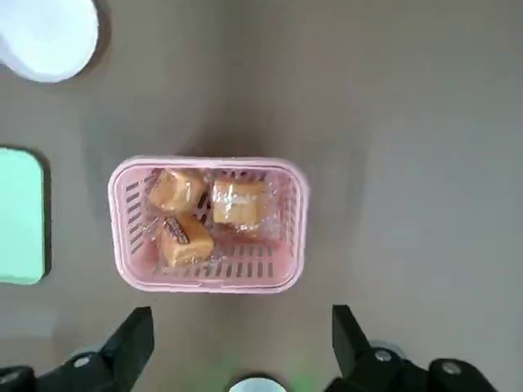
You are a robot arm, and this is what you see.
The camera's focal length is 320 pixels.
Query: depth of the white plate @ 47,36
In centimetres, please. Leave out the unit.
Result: 51
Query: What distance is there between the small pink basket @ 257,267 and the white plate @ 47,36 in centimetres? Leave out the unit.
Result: 51
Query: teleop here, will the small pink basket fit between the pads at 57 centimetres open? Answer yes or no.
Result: Yes.
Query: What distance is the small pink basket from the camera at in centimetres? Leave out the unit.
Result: 53
